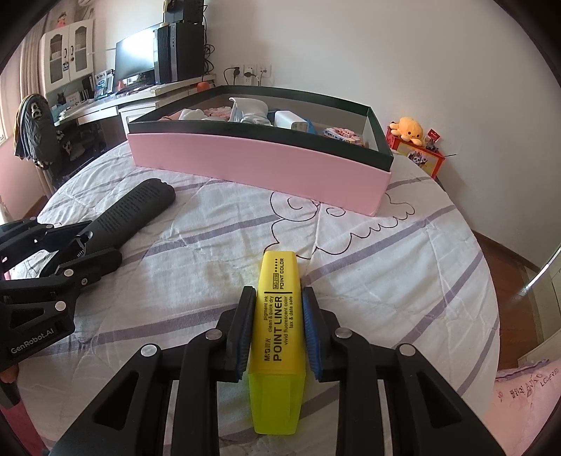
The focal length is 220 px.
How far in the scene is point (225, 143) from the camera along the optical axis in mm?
172

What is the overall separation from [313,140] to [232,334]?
0.141 metres

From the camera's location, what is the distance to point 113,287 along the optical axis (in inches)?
4.46

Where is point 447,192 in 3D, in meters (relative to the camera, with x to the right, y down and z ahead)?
(1.210, -0.342, 1.147)

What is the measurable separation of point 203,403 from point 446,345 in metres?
0.143

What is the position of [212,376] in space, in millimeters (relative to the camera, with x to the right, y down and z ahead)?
(-22, 46, 61)

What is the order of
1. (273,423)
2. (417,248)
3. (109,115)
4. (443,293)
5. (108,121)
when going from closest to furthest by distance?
(273,423), (443,293), (417,248), (109,115), (108,121)

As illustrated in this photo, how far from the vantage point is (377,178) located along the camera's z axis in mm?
153

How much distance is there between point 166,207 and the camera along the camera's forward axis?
0.543 feet

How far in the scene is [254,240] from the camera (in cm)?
15.0

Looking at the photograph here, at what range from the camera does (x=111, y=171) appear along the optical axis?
0.685 feet

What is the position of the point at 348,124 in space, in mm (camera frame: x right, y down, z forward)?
(126, -203, 324)

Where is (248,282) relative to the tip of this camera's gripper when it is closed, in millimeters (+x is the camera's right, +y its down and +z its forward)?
(-18, -11, -2)

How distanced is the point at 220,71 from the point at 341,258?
4.731ft

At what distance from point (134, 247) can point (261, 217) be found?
0.335 feet

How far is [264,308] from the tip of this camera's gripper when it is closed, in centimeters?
2.6

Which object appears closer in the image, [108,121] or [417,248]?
[417,248]

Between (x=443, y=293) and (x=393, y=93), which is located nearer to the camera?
(x=443, y=293)

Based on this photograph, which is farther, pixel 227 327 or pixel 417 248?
pixel 417 248

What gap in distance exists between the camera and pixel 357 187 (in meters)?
0.164

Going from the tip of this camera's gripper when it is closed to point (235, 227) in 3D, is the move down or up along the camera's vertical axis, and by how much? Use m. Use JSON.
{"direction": "up", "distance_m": 0.046}

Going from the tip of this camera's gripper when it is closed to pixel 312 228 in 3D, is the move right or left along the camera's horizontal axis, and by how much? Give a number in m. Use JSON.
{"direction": "right", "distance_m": 0.026}

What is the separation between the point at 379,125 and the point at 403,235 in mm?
135

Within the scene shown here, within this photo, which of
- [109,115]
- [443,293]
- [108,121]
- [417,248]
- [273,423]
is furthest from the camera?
[108,121]

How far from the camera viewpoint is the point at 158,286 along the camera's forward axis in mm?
119

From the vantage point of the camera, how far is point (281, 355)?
0.088 meters

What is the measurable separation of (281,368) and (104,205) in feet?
0.706
